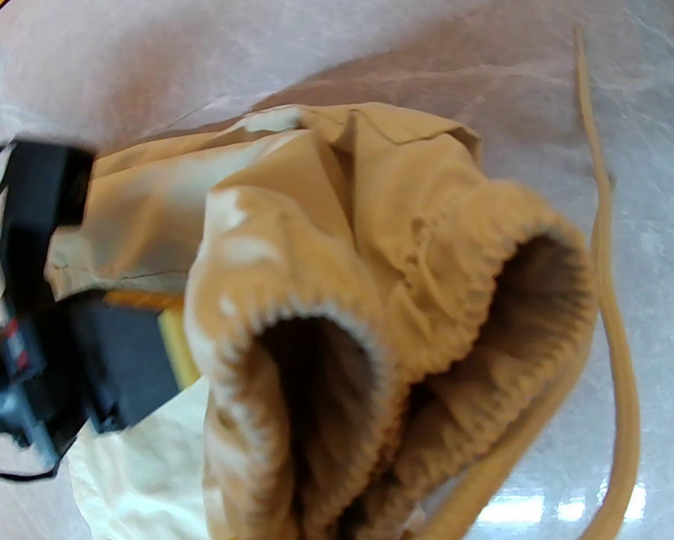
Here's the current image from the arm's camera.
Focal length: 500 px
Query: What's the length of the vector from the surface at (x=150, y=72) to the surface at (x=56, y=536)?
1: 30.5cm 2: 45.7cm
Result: 2
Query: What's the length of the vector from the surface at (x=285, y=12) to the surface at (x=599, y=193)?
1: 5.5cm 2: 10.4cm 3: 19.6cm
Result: 3
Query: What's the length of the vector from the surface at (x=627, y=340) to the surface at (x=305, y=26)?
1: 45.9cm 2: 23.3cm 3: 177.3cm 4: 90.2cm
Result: 2
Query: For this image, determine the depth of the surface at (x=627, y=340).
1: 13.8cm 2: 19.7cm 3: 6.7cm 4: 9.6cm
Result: 2
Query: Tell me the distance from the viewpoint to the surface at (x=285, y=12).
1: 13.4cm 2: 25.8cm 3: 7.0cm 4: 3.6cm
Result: 2
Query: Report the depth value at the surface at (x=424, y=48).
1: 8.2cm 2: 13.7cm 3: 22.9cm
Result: 3
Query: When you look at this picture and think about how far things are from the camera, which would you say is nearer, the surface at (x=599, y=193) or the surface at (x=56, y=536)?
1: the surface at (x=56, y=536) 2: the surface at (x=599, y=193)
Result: 2
